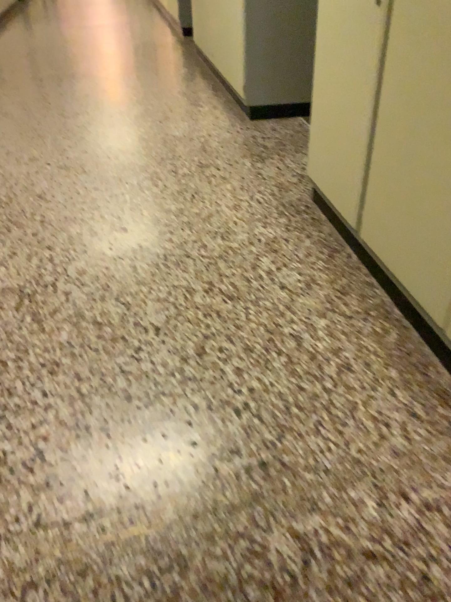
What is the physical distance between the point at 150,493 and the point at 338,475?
500 mm

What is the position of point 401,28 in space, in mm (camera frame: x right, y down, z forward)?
(532, -799, 1501)

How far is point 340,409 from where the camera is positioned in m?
1.51

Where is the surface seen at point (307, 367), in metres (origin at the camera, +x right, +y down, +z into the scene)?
(0.28, 0.24, 1.66)

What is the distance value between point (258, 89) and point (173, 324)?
2343 mm

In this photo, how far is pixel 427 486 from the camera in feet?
4.24

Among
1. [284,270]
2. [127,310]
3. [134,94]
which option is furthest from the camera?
[134,94]

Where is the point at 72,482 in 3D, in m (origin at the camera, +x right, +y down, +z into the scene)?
(-0.41, 0.51, 1.35)

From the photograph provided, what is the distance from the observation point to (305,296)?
6.46 feet

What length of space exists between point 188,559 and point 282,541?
0.75 feet

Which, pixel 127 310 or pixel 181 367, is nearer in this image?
pixel 181 367

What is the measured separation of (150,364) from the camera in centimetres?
170

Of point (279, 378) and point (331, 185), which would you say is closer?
point (279, 378)

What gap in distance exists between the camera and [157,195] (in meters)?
2.77

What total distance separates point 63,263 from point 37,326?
45 cm

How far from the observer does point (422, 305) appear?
1.63 metres

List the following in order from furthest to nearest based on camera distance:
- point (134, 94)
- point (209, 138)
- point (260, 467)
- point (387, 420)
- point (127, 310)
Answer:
point (134, 94)
point (209, 138)
point (127, 310)
point (387, 420)
point (260, 467)

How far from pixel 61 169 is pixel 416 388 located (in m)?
2.53

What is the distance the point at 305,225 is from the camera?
7.92ft

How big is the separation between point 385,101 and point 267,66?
6.76 feet

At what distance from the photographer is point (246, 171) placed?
9.69 ft

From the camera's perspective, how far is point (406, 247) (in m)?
1.66

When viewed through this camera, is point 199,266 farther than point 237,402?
Yes
